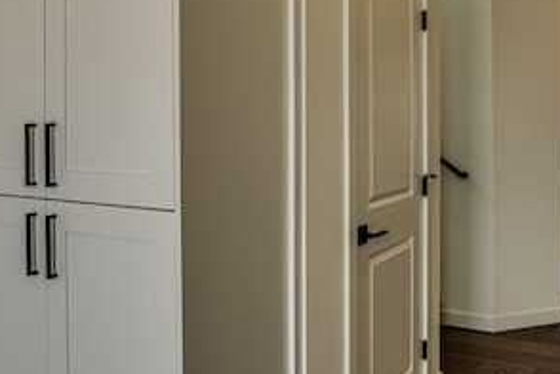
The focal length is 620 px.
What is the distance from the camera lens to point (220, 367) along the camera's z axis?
1.67 m

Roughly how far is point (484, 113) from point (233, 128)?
8.73 feet

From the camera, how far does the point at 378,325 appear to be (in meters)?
2.46

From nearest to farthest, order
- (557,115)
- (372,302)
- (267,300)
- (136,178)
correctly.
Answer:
1. (136,178)
2. (267,300)
3. (372,302)
4. (557,115)

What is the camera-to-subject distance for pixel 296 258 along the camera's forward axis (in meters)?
1.94

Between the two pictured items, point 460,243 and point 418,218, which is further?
point 460,243

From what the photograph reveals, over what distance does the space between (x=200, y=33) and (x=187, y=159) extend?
1.04 ft

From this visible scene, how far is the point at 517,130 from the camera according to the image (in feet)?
12.9

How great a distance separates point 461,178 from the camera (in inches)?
156

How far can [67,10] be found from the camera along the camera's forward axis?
1.65 m

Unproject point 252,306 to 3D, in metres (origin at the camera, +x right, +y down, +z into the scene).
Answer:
(-0.07, 0.33, 1.79)

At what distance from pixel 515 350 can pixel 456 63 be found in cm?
178

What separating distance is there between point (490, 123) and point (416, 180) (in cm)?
140

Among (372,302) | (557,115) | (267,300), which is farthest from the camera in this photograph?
(557,115)

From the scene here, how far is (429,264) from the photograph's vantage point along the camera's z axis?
288 centimetres

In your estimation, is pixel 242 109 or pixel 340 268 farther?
pixel 340 268

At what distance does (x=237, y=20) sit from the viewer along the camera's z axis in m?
1.65

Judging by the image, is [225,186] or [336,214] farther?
[336,214]

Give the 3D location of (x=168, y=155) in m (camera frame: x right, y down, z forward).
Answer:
(-0.27, -0.08, 1.50)

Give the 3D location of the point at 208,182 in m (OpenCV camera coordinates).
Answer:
(-0.18, -0.02, 1.58)

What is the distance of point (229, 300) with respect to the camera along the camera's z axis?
1.69 m

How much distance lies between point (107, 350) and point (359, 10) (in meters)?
1.37

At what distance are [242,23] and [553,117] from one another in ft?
9.72
